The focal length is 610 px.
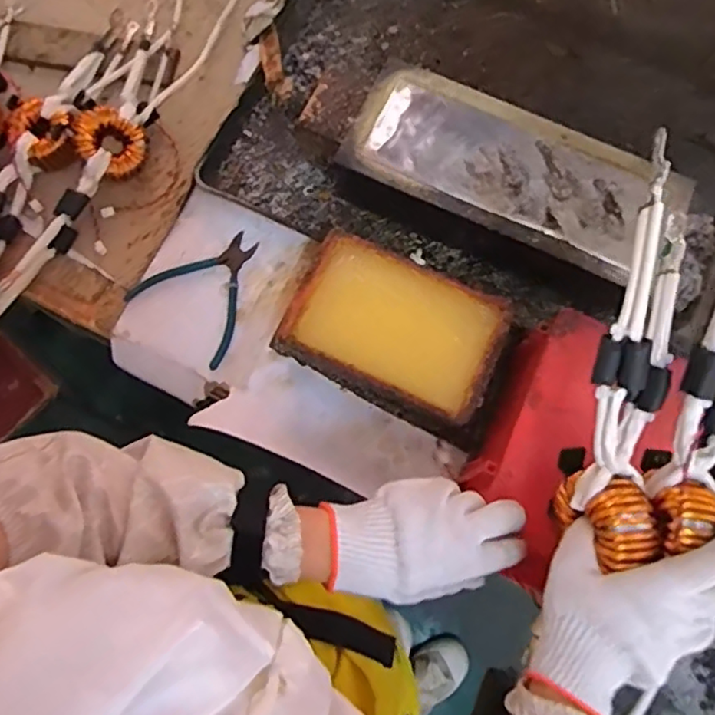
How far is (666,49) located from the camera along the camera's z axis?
0.760 metres

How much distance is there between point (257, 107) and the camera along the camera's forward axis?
72.9 centimetres

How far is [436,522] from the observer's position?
0.435 metres

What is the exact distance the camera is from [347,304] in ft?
2.003

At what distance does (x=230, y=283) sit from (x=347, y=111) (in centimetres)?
22.2

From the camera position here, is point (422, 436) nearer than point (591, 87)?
Yes

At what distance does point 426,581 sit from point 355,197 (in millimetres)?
434

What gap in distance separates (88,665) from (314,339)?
41.0 centimetres

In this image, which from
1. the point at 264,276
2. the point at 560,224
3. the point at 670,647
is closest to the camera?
the point at 670,647

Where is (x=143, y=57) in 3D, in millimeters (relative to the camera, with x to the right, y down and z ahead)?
(-255, -359, 732)

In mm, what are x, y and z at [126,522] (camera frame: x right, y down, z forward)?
(-144, 103, 384)

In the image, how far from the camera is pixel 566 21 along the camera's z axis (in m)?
0.769

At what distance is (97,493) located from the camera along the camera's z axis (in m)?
0.381

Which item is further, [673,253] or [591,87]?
[591,87]

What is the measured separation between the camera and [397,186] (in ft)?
2.010

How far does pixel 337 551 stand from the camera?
425 mm

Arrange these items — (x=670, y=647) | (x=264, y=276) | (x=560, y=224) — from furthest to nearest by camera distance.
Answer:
(x=264, y=276), (x=560, y=224), (x=670, y=647)

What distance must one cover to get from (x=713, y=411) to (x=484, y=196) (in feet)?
0.983

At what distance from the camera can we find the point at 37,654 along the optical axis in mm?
215

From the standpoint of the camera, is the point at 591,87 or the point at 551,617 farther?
the point at 591,87

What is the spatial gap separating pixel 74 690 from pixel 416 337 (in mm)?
437

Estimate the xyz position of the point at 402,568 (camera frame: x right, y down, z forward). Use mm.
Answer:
(31, 146, 424)

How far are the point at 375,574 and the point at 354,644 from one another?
0.098m
